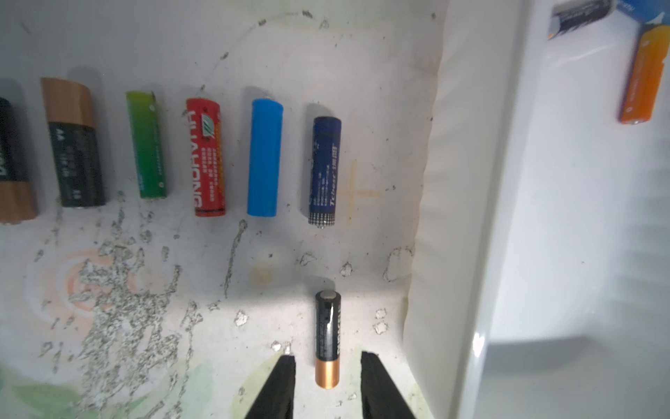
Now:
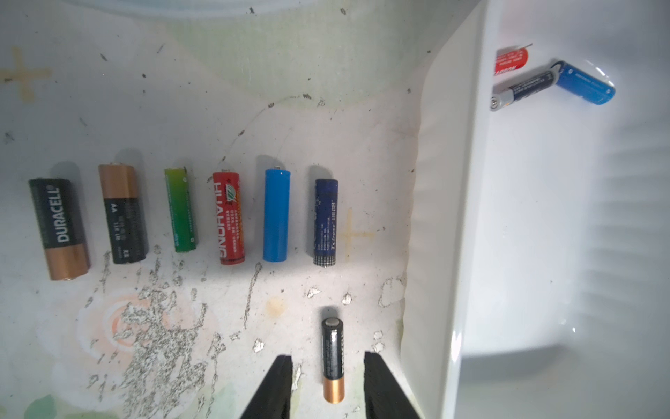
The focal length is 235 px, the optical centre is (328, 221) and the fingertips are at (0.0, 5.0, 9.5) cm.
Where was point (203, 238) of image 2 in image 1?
[177, 186]
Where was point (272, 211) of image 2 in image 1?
[259, 153]
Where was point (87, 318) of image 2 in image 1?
[36, 275]
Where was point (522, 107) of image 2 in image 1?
[569, 42]
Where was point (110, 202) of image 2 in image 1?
[56, 127]
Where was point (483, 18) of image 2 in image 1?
out of view
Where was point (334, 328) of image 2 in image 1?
[330, 302]
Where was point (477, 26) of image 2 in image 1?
out of view
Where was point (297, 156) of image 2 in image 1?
[293, 91]
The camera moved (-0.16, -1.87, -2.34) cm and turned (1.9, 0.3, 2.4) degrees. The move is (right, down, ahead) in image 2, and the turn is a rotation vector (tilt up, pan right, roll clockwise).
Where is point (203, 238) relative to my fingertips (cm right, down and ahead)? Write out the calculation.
In image 1: (177, 186)
Lens distortion: small
With the camera's turn undone = (177, 186) rotated by (-1.9, -0.3, -2.4) degrees = (175, 200)
Shift in y = 200 − 238 = -38 px
Pixels from centre = 200 − 221 = -21 px
Depth = (focal length × move down − pixels from centre × move ahead) ÷ shift = (235 × (-1.87) − (-21) × (-2.34)) ÷ (-38) = (-439.45 − 49.14) ÷ (-38) = -488.59 ÷ (-38) = 12.9 cm
Right of the camera = (x − centre x) × depth ÷ focal length = (203 − 328) × 12.9 ÷ 235 = -6.9 cm
Down from the camera = (y − centre y) × depth ÷ focal length = (238 − 221) × 12.9 ÷ 235 = 0.9 cm
From the fingertips = (right, down, depth) − fingertips = (-6.9, 0.9, 12.9) − (0.0, 5.0, 9.5) = (-6.9, -4.1, 3.4) cm
Between the fingers? no
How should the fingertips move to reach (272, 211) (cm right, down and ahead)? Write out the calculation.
In image 1: (259, 153)
Lens distortion: small
With the camera's turn undone = (259, 153) rotated by (-1.9, -0.3, -2.4) degrees = (256, 164)
Shift in y = 164 − 211 = -47 px
Pixels from centre = 164 − 221 = -57 px
Depth = (focal length × move down − pixels from centre × move ahead) ÷ shift = (235 × (-1.87) − (-57) × (-2.34)) ÷ (-47) = (-439.45 − 133.38) ÷ (-47) = -572.83 ÷ (-47) = 12.2 cm
Right of the camera = (x − centre x) × depth ÷ focal length = (272 − 328) × 12.2 ÷ 235 = -2.9 cm
Down from the camera = (y − centre y) × depth ÷ focal length = (211 − 221) × 12.2 ÷ 235 = -0.5 cm
From the fingertips = (right, down, depth) − fingertips = (-2.9, -0.5, 12.2) − (0.0, 5.0, 9.5) = (-2.9, -5.5, 2.7) cm
Between the fingers? no
